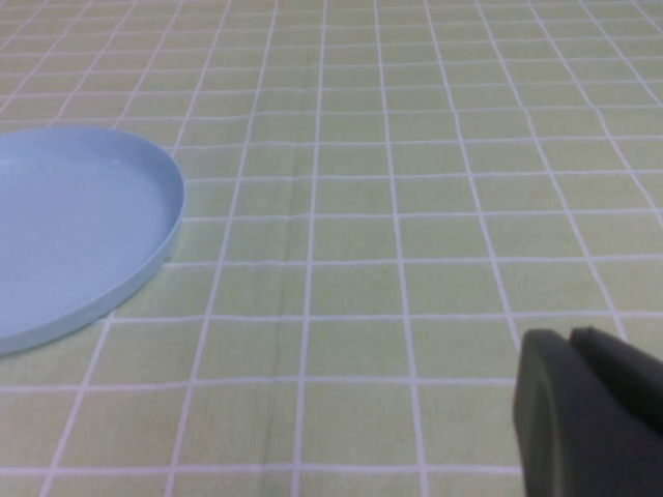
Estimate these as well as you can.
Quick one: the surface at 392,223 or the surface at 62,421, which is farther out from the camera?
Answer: the surface at 392,223
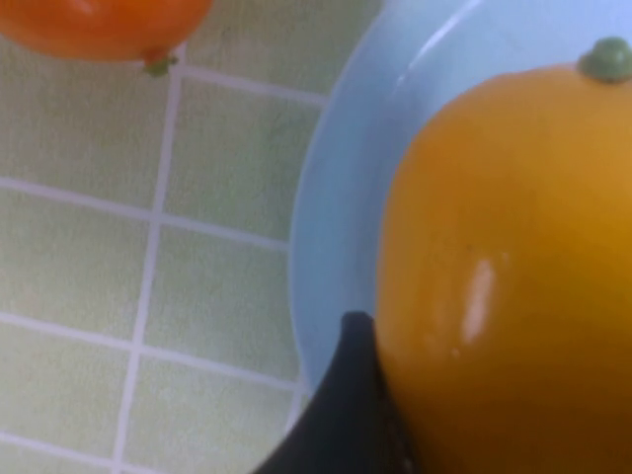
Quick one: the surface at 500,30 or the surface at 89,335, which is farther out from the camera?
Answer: the surface at 89,335
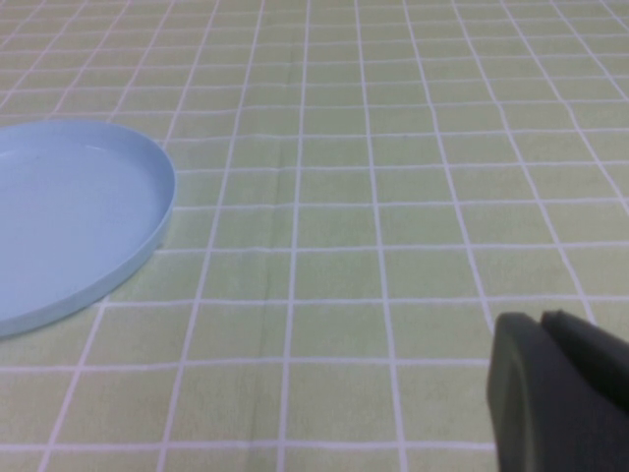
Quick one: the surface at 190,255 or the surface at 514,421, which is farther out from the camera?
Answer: the surface at 190,255
